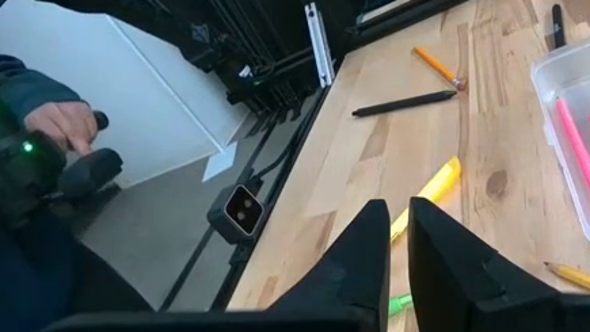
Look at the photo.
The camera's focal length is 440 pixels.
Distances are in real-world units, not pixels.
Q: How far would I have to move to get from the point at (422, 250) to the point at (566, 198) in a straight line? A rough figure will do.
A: The distance from the point at (422, 250) to the point at (566, 198) is 256 mm.
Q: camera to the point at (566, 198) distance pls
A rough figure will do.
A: The point at (566, 198) sits 281 mm from the camera.
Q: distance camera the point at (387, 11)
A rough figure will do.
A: The z-distance from the camera to the point at (387, 11) is 785 mm.
